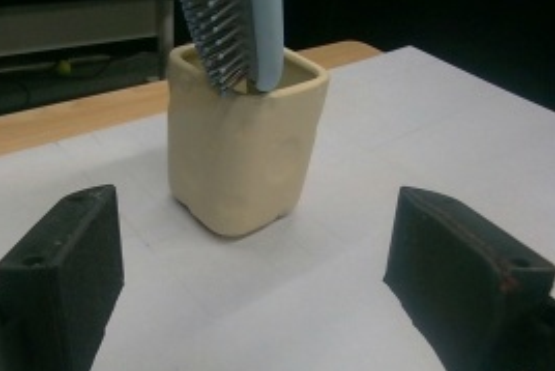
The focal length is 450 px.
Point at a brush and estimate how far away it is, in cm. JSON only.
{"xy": [235, 23], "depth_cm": 20.0}
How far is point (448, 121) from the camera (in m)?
0.488
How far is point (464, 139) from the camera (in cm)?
46.1
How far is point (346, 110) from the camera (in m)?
0.480
